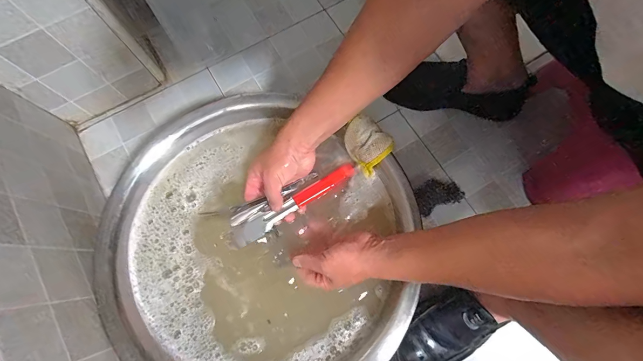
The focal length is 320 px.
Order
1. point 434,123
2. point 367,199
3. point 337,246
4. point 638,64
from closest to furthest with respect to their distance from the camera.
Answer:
point 638,64 → point 337,246 → point 367,199 → point 434,123

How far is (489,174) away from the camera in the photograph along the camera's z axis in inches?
24.77

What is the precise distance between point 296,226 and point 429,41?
31.1 cm

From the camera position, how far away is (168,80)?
0.675m

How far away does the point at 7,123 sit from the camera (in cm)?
47.2

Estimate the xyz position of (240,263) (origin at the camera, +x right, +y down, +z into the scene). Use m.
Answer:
(-0.121, 0.124, 0.481)

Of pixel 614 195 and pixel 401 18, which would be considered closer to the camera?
pixel 614 195

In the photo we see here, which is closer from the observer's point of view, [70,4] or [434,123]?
[70,4]

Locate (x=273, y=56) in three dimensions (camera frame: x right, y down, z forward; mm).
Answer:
(-105, -274, 707)

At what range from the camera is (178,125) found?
512 mm

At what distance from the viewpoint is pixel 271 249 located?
0.491 metres

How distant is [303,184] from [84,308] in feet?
1.102

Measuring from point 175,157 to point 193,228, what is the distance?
0.399 ft

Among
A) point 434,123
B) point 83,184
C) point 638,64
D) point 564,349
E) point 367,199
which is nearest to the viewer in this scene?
point 638,64

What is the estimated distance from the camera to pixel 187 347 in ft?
1.489

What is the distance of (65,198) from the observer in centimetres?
49.6

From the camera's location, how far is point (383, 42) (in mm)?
354

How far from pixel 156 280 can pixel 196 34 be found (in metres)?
0.571

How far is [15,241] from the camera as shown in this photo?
371 millimetres

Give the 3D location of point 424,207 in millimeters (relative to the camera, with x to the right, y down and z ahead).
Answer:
(197, 51, 609)

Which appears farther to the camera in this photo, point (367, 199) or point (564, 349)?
point (367, 199)

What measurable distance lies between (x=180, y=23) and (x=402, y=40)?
579 mm

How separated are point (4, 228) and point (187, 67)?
445 millimetres
